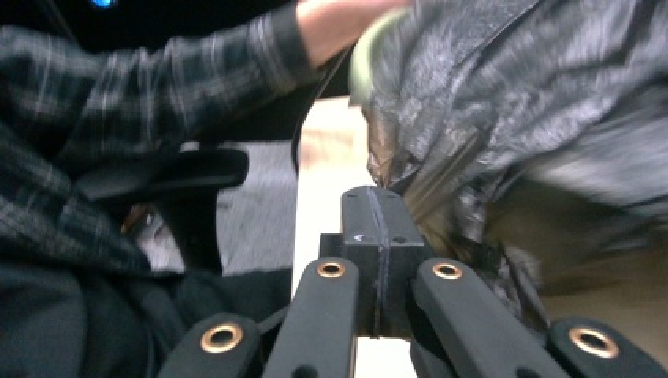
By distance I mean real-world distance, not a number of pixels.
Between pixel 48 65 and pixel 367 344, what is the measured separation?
14.72 inches

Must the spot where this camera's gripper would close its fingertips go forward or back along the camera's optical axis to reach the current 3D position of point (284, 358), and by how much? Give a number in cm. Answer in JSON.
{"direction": "back", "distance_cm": 6.3}

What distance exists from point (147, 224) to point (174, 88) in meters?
1.198

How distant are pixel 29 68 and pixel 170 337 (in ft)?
0.918

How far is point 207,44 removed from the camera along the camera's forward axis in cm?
35.6

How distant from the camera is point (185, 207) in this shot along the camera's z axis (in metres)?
0.479

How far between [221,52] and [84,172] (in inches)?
11.12

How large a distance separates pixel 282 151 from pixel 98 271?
137.9 cm

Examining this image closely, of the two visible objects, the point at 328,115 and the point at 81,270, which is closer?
the point at 81,270

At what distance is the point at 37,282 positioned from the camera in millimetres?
268

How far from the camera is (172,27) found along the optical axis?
109.4 cm

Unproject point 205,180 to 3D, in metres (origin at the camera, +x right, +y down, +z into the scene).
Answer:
(-0.163, -0.011, 0.437)

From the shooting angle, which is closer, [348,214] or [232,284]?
[348,214]

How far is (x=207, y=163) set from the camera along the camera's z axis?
1.504 feet

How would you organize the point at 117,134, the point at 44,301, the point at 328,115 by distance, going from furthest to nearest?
the point at 328,115, the point at 117,134, the point at 44,301

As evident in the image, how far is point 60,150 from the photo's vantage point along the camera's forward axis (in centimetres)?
35.6

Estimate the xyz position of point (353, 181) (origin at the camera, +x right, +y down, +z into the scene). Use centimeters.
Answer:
(2.3, -0.8, 38.5)

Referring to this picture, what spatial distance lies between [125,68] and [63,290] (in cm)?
21.9

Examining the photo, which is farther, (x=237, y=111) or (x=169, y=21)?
(x=169, y=21)

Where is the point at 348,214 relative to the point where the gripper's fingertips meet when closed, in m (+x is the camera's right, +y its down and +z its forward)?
(-0.005, 0.000, -0.021)

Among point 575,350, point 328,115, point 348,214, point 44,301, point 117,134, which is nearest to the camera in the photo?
point 575,350

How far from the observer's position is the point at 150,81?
353 mm

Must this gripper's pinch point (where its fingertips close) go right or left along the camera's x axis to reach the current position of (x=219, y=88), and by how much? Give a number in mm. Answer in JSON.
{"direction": "left", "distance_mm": 129}

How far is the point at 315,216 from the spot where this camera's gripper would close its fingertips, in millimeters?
244

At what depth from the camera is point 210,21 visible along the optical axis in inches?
42.49

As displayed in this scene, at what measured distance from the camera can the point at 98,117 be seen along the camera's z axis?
346mm

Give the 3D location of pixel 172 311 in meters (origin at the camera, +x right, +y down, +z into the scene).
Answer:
(-0.168, 0.127, 0.355)
